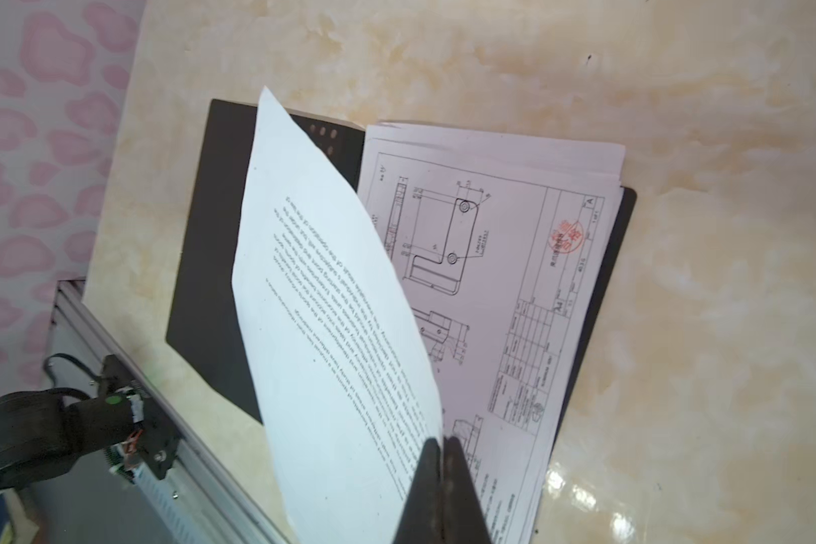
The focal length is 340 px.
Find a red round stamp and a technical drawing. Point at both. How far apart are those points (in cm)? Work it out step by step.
Red round stamp: at (568, 233), depth ~ 23.6 cm
Technical drawing: at (437, 253), depth ~ 28.0 cm
Gap across the image ~ 9.2 cm
Depth gap = 28.0 - 23.6 = 4.4 cm
Total distance = sqrt(gap across the image**2 + depth gap**2) = sqrt(9.2**2 + 4.4**2) = 10.2 cm
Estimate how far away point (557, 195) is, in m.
0.240
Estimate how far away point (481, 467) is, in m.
0.260
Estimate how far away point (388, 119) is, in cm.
31.1
